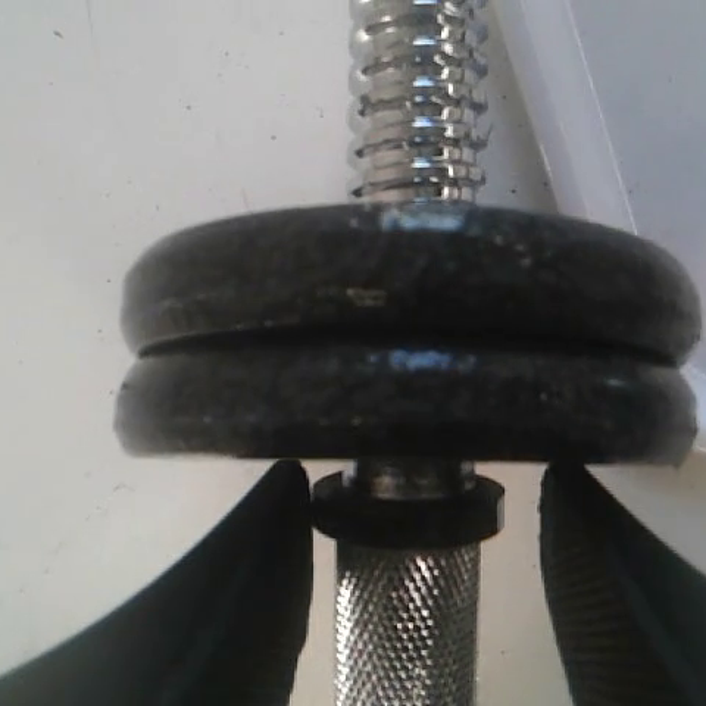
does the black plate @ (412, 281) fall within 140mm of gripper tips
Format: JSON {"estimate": true}
